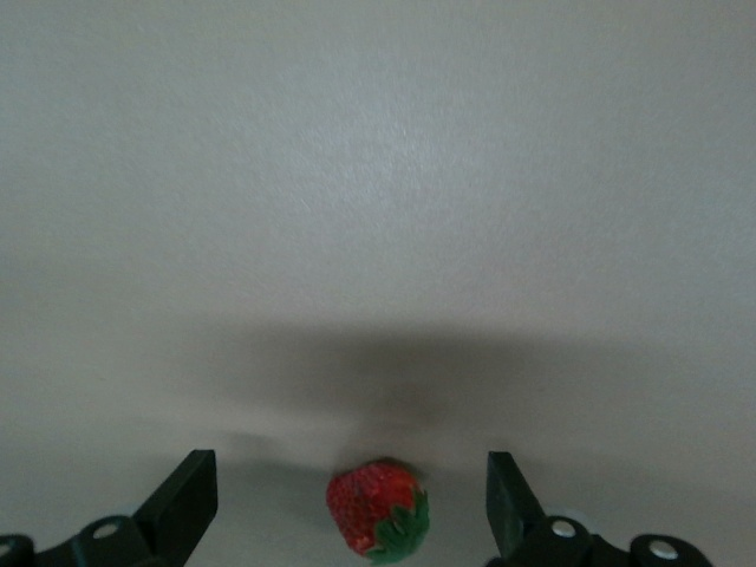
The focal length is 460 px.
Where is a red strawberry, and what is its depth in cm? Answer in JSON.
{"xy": [376, 501], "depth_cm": 15.4}
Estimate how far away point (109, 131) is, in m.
0.17
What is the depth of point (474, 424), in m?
0.17
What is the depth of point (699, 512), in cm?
16.8
